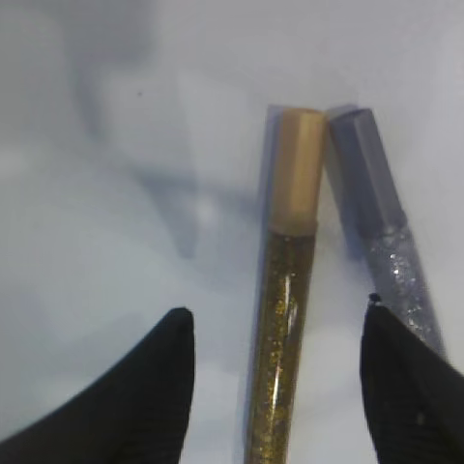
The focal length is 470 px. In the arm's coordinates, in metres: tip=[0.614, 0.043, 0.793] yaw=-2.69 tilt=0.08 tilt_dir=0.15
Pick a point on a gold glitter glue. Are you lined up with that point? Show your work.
Gold glitter glue: pixel (287, 289)
Spot straight below the gripper: (280, 311)
Offset right in the image: about 0.001 m
Offset up in the image: about 0.007 m
Image right, in the arm's axes = (cos(yaw), sin(yaw)) = (cos(-2.69), sin(-2.69)) = (-0.900, -0.436)
Image up, in the arm's axes = (-sin(yaw), cos(yaw)) = (0.436, -0.900)
Move = offset right * image right + offset up * image up = 0.001 * (-0.900, -0.436) + 0.007 * (0.436, -0.900) = (0.002, -0.007) m
Goal = tip + move = (0.614, 0.043) + (0.002, -0.007) = (0.616, 0.036) m
Distance to move = sqrt(0.002^2 + (-0.007)^2) = 0.007 m
Lined up (within 0.02 m)? 0.007 < 0.02, so yes
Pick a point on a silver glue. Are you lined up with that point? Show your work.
Silver glue: pixel (375, 208)
Spot straight below the gripper: (280, 311)
Offset right in the image: about 0.025 m
Offset up in the image: about 0.030 m
Image right, in the arm's axes = (cos(yaw), sin(yaw)) = (cos(-2.69), sin(-2.69)) = (-0.900, -0.436)
Image up, in the arm's axes = (-sin(yaw), cos(yaw)) = (0.436, -0.900)
Move = offset right * image right + offset up * image up = 0.025 * (-0.900, -0.436) + 0.030 * (0.436, -0.900) = (-0.009, -0.038) m
Goal = tip + move = (0.614, 0.043) + (-0.009, -0.038) = (0.605, 0.005) m
Distance to move = sqrt((-0.009)^2 + (-0.038)^2) = 0.039 m
Lined up (within 0.02 m)? 0.039 >= 0.02, so no
